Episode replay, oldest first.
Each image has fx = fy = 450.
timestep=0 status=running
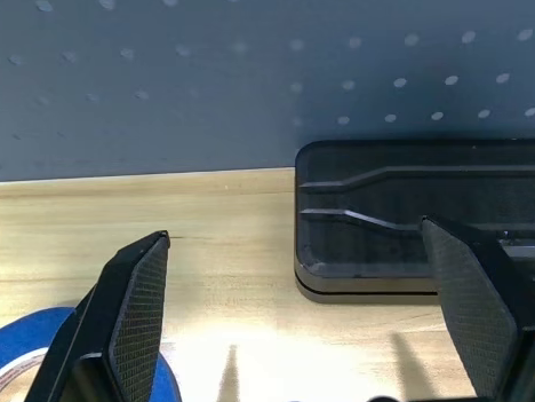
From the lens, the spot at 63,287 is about twenty-four centimetres away.
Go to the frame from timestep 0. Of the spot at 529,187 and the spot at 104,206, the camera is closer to the spot at 529,187.
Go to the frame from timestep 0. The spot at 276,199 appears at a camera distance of twenty-six centimetres.
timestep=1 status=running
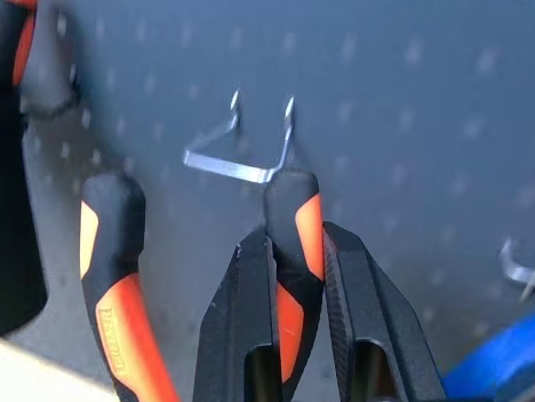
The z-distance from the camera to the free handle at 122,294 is eleven centimetres.
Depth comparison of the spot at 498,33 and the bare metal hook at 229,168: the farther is the bare metal hook at 229,168.
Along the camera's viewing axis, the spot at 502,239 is nineteen centimetres out.
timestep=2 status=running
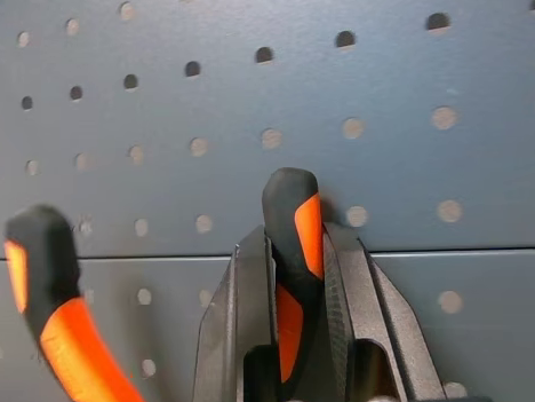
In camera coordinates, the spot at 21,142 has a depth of seventeen centimetres.
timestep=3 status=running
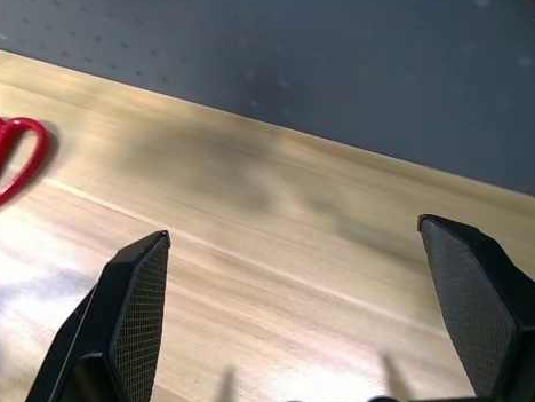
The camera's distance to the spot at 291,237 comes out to twenty-seven centimetres.
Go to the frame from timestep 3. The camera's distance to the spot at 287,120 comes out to thirty-one centimetres.
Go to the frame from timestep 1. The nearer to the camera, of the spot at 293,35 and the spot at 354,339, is the spot at 354,339.
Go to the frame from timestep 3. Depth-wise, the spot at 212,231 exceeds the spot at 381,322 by four centimetres.
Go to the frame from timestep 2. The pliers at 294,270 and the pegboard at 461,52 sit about seven centimetres from each other.
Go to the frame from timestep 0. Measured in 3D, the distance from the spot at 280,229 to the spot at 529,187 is thirteen centimetres.
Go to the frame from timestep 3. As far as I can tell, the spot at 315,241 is twenty-seven centimetres from the camera.
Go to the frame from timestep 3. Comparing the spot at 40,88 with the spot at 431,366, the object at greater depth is the spot at 40,88.
